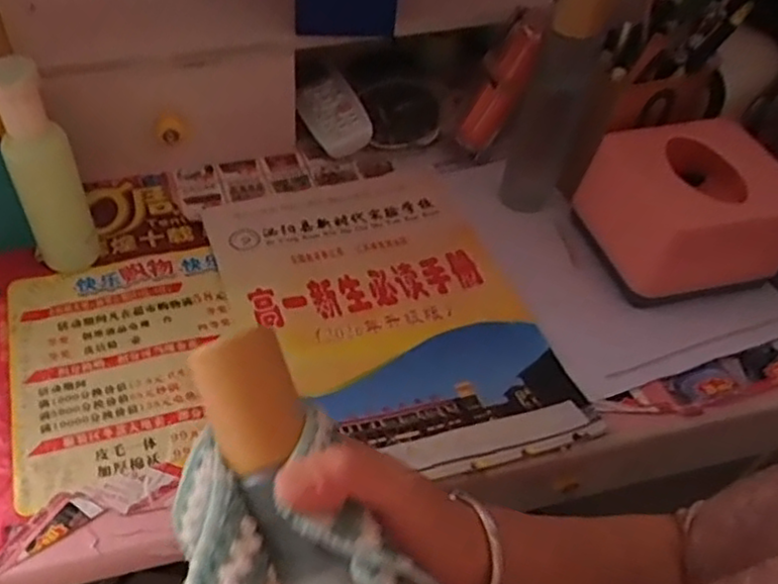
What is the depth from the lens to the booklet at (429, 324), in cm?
51.7
